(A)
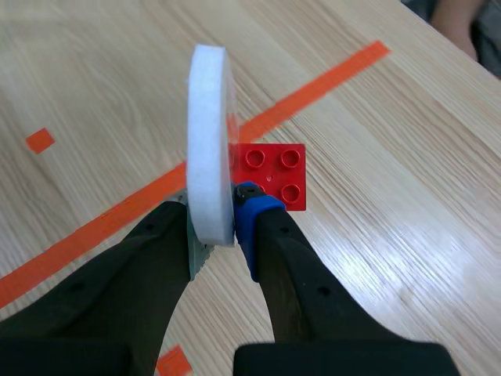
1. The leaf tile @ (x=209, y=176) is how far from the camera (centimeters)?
roughly 8.9 cm
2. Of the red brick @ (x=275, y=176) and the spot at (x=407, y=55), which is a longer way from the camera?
the spot at (x=407, y=55)
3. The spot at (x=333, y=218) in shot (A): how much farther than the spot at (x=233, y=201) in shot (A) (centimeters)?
roughly 13.5 cm
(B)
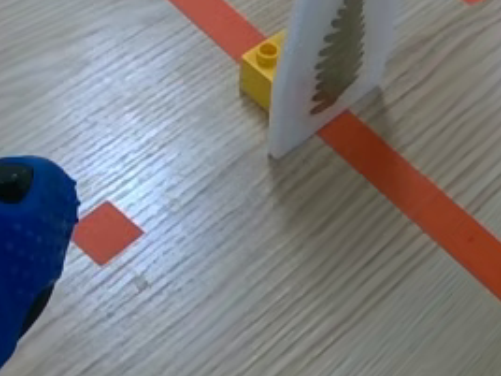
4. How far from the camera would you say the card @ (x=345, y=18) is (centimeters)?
roughly 25.7 cm
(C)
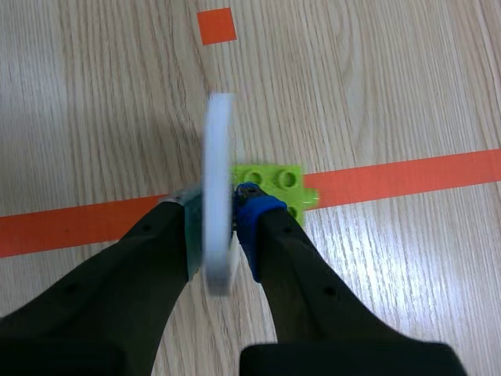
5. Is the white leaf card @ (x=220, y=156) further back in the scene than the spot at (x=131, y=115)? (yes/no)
no
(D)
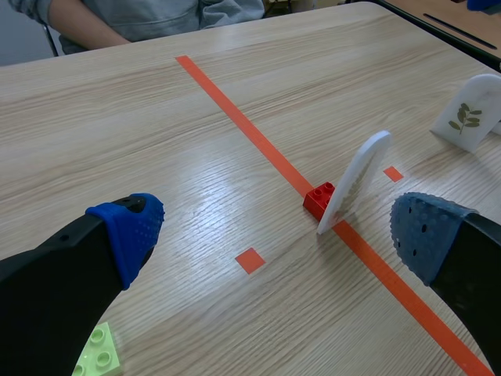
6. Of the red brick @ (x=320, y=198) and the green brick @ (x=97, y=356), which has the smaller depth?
the green brick
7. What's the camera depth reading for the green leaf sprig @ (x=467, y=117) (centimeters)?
roughly 40.0 cm
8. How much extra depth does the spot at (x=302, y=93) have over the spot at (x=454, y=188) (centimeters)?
roughly 7.6 cm
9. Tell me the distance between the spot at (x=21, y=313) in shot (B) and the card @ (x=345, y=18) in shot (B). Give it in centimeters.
roughly 18.7 cm
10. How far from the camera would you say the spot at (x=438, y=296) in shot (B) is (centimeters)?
roughly 26.4 cm
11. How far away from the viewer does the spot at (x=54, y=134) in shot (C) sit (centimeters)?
roughly 15.8 cm
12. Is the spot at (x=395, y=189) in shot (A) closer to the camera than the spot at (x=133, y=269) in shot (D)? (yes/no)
no
